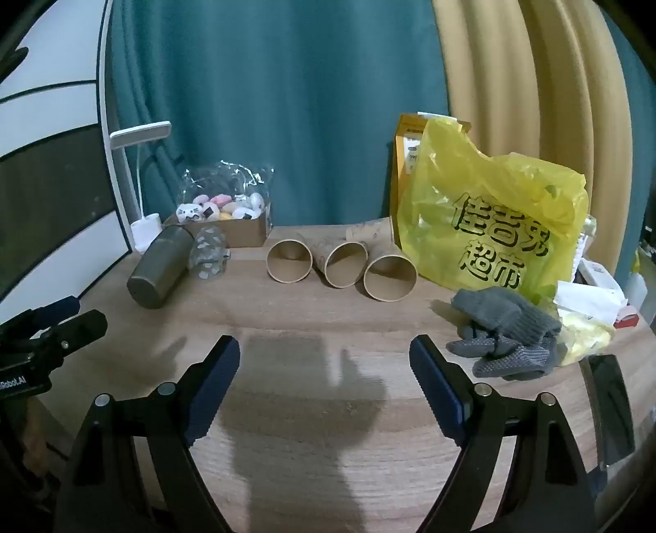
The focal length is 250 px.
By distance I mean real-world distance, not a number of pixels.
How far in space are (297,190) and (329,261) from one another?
260mm

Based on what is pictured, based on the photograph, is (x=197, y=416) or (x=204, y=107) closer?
(x=197, y=416)

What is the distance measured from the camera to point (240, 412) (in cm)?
20.4

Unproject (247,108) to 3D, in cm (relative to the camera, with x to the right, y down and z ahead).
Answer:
(-16.3, -34.4, 43.4)

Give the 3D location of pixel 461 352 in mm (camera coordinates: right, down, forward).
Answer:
(154, 91, 245)

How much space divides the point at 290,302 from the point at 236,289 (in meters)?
0.09

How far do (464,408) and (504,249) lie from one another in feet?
1.04

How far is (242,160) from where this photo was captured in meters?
0.51

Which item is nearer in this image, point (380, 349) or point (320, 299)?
point (380, 349)

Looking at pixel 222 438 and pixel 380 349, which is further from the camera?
pixel 380 349

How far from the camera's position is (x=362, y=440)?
183 mm

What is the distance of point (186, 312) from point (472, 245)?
1.392 feet

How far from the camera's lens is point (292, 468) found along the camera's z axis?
0.16 m

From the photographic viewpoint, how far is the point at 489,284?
0.30 m

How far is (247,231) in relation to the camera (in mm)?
481

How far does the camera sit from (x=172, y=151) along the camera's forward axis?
1.537 ft

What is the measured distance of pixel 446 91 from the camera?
401 millimetres

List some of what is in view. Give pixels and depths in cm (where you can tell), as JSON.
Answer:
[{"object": "yellow plastic bag", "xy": [492, 229], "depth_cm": 30.5}, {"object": "dark grey cylinder flask", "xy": [158, 267], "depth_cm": 33.8}, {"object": "clear patterned cup", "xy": [209, 254]}, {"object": "toy-filled cardboard box", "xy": [230, 223], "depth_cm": 46.9}]
